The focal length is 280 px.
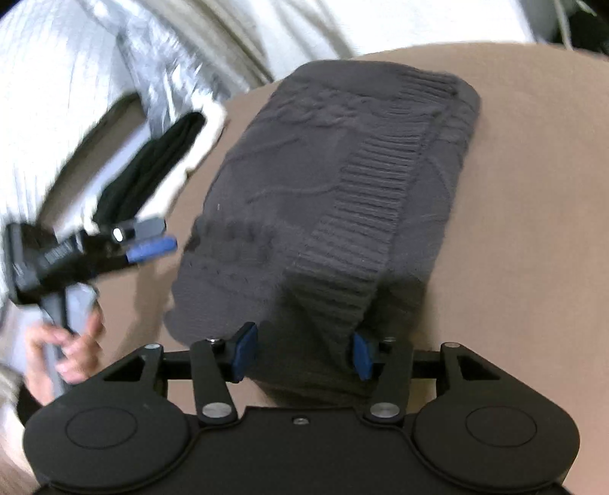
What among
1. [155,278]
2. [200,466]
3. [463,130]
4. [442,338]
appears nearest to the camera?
[200,466]

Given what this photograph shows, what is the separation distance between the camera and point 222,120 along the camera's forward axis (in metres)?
0.623

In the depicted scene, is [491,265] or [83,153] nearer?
[491,265]

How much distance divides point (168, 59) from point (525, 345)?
154.0 centimetres

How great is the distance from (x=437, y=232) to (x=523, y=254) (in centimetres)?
7.0

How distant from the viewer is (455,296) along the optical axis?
17.6 centimetres

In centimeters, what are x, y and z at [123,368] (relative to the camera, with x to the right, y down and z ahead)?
(-5.6, 3.2, 7.5)

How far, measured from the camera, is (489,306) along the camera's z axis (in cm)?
15.9

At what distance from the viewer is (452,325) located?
0.167m

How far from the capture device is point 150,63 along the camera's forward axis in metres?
0.961

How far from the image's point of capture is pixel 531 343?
130 millimetres

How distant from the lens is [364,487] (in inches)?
1.53

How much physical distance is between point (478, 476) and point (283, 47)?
108.7 cm

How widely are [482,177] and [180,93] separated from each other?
1.379 metres

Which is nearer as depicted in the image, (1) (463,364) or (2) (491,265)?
(1) (463,364)

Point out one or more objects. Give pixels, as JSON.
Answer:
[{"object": "dark grey knitted sweater", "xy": [327, 190]}]

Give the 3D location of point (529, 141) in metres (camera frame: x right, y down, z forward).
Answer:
(0.230, -0.127, 0.195)

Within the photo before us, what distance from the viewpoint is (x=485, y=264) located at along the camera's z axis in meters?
0.175
